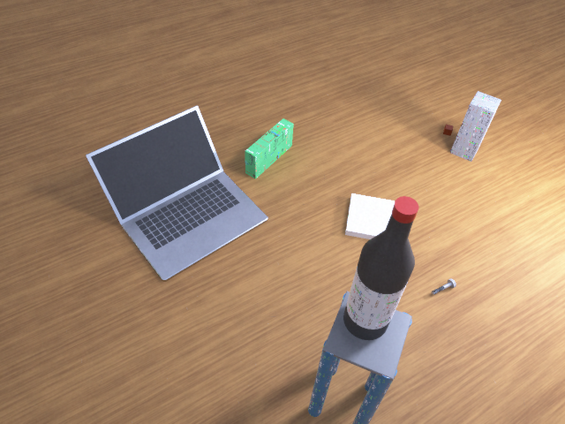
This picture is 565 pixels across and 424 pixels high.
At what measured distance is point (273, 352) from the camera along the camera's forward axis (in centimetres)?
114.8

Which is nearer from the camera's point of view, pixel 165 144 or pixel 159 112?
pixel 165 144

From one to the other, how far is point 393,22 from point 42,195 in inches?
58.42

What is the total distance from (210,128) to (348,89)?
51.1 cm

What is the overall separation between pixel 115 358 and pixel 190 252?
0.312m

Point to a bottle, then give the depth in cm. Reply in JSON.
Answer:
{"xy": [381, 275], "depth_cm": 68.9}

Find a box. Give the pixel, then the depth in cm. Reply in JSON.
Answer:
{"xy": [367, 215], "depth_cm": 138.5}

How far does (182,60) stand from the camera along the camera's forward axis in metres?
1.839

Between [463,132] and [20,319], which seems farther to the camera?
[463,132]

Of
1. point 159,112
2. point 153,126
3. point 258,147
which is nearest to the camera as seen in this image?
point 153,126

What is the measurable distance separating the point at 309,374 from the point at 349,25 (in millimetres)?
1453

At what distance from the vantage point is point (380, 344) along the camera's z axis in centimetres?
83.0

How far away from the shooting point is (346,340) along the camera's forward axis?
833 millimetres

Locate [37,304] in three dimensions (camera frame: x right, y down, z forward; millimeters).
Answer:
(-581, 219, 1201)

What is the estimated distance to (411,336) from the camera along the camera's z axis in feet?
3.893

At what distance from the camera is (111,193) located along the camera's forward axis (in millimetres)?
1317

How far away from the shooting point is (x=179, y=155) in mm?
1401

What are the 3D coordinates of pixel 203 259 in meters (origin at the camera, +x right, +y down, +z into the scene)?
(-0.202, 0.121, 1.297)

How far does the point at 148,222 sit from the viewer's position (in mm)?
1352
